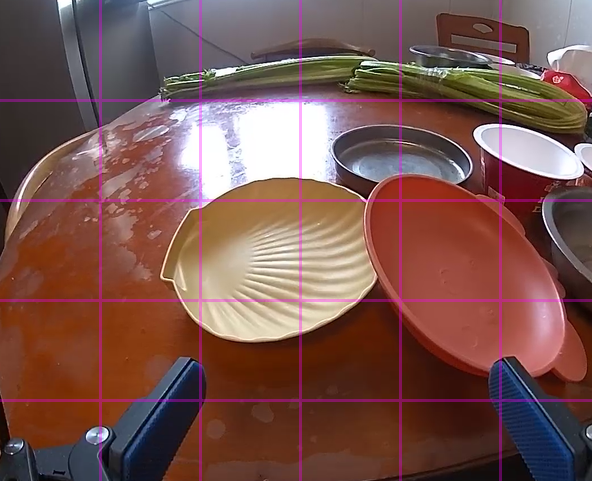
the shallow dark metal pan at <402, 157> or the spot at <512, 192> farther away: the shallow dark metal pan at <402, 157>
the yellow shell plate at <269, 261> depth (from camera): 0.24 m
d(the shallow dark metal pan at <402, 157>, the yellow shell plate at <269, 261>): 0.20 m
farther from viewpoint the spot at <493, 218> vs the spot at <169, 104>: the spot at <169, 104>
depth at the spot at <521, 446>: 0.07 m
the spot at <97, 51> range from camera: 0.80 m
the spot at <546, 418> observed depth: 0.06 m
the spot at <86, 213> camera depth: 0.33 m
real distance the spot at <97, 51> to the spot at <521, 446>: 1.18 m
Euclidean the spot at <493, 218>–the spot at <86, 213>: 0.39 m
